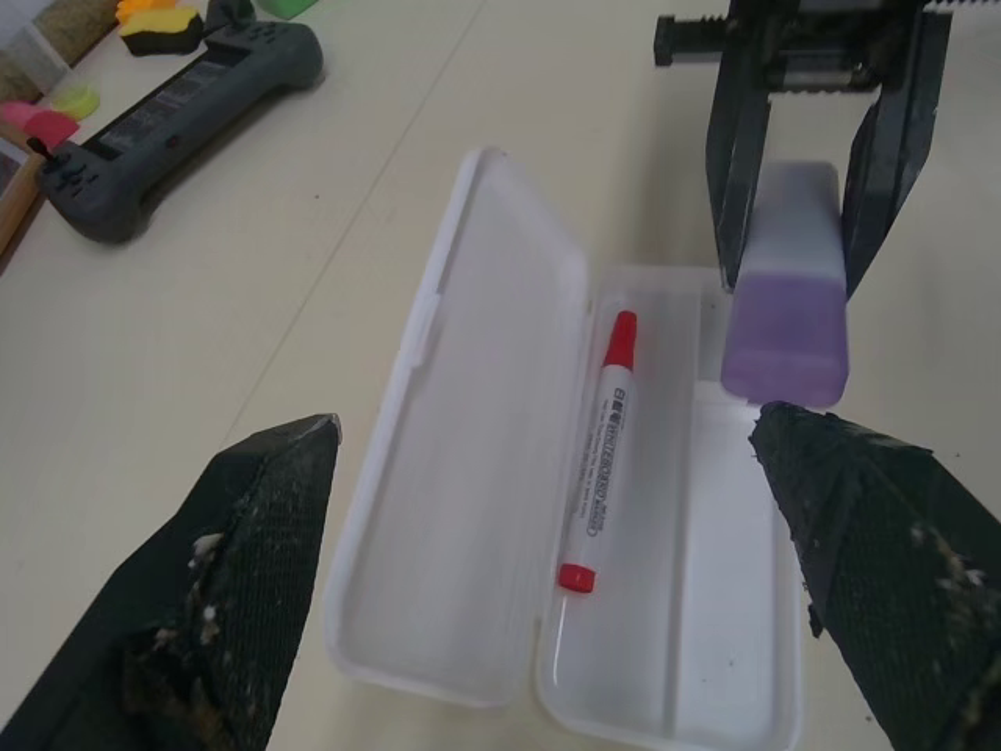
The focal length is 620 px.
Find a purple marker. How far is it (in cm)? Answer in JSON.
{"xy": [789, 305], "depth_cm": 15.4}
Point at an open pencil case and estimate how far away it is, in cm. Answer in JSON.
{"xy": [468, 515], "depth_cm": 20.7}
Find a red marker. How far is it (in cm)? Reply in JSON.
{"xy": [596, 452], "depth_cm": 25.0}
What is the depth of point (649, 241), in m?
0.313
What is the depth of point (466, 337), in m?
0.217
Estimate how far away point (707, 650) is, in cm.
21.6
